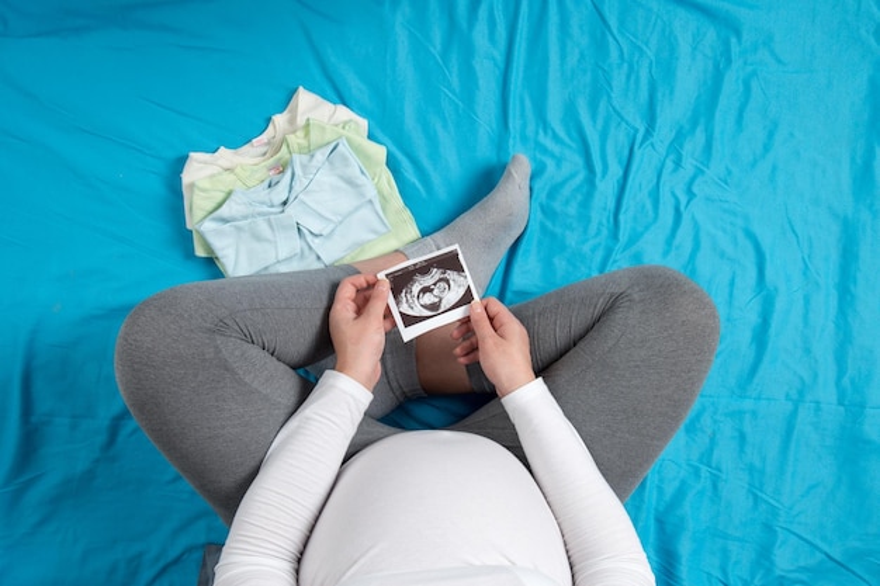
width check, the gray sock at pixel (485, 225) vs 0.05 m: is it wider
Yes or no?
yes
Which is the closer of the two, the folded clothes pile at pixel (297, 194) or the gray leggings at pixel (280, 330)?
the gray leggings
Looking at the folded clothes pile at pixel (297, 194), how wide is it?
approx. 0.30 m
How far does the gray sock at pixel (485, 225) lie from the point of view of this shot?
approx. 1.35 m
width of the ultrasound photo at pixel (429, 291)?
approx. 0.11 m
distance from the ultrasound photo at pixel (429, 291) to the gray leggings at pixel (280, 330)?
approx. 0.19 m
